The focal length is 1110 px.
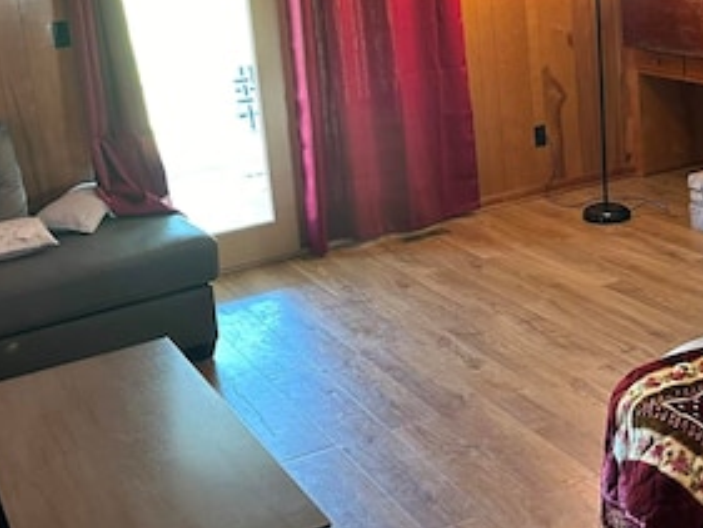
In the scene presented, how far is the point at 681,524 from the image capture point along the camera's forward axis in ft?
7.80

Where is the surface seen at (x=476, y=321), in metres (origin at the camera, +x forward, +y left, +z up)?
(4.35, -0.48, -0.21)

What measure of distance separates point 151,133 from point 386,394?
1566 mm

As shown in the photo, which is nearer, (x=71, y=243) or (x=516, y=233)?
(x=71, y=243)

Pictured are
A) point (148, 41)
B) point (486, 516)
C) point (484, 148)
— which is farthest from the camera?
point (484, 148)

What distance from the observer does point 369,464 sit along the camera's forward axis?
3420 millimetres

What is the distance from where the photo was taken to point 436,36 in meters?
5.21

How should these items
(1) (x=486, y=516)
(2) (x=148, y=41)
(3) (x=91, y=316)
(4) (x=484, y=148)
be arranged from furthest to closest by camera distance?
(4) (x=484, y=148) > (2) (x=148, y=41) > (3) (x=91, y=316) > (1) (x=486, y=516)

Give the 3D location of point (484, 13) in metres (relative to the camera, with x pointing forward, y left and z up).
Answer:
(5.43, -0.66, 1.24)

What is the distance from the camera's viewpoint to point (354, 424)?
3.67m

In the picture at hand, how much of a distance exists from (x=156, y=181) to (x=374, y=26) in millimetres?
1276

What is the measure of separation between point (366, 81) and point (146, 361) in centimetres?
236

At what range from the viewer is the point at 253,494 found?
2.43m

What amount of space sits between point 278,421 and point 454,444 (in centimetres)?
60

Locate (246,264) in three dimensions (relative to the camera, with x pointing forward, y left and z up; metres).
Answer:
(5.19, 0.49, 0.00)

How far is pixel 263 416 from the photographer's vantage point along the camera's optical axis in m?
3.76

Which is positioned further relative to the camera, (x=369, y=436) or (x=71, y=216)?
(x=71, y=216)

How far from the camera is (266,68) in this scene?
4.98 m

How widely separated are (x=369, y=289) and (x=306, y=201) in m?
0.61

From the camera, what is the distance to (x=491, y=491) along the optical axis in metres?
3.21

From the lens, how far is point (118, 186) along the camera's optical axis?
14.9 ft

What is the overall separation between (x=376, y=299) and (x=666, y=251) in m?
1.28
